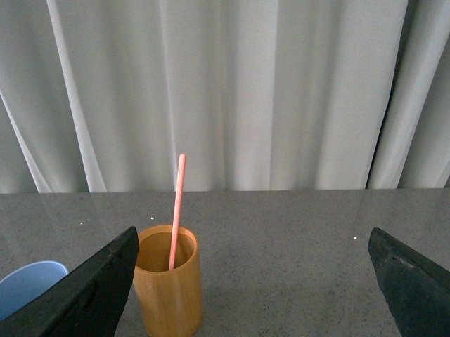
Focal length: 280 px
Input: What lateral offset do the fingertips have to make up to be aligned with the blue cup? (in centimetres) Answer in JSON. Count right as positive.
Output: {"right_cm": -23.7}
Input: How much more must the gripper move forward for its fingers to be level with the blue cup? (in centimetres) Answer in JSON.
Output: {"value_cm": 14.3}
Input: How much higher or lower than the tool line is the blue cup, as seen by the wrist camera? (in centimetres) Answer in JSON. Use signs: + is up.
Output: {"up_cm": -20.6}
